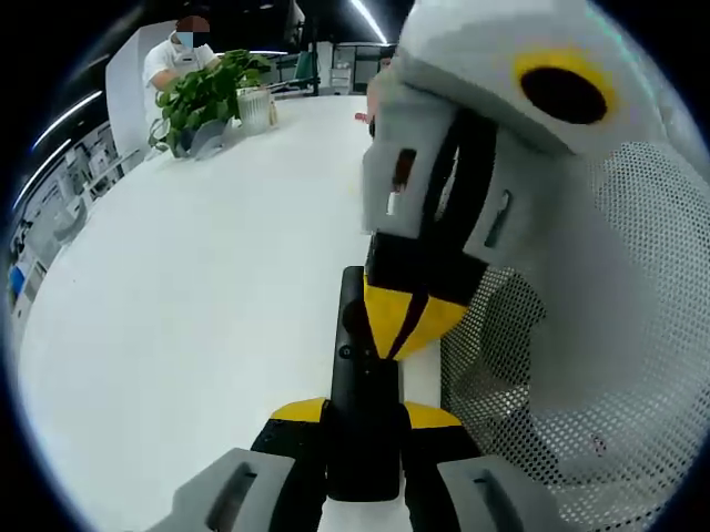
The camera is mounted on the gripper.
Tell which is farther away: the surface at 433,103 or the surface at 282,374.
the surface at 282,374
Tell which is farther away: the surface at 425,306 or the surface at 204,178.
the surface at 204,178
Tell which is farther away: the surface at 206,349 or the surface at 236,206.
the surface at 236,206
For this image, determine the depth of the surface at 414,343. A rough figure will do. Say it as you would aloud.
twelve centimetres
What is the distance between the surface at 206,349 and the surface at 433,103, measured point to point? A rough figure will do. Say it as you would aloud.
nineteen centimetres
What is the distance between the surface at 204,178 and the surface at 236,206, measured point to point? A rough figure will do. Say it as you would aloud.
sixteen centimetres
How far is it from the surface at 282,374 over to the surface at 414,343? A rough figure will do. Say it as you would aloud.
eight centimetres
